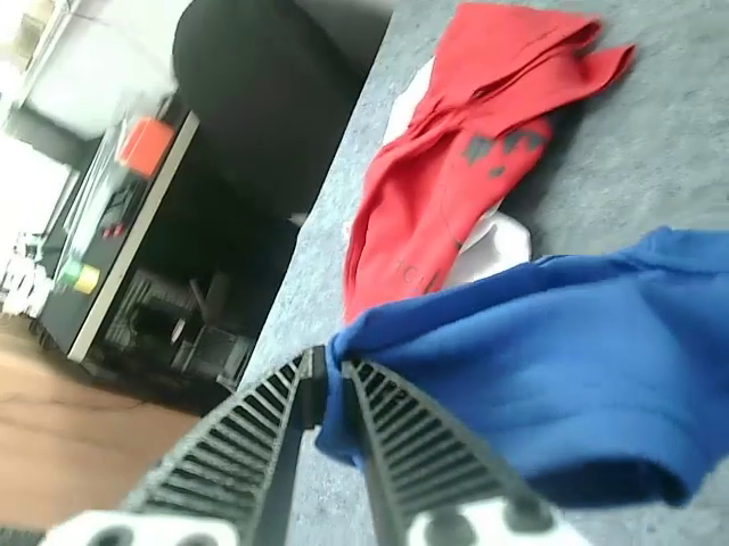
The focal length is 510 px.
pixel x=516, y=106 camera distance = 313mm
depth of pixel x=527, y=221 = 318mm
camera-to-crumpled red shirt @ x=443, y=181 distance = 331mm
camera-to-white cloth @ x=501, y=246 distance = 305mm
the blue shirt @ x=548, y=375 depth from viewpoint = 132mm
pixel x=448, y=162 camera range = 339mm
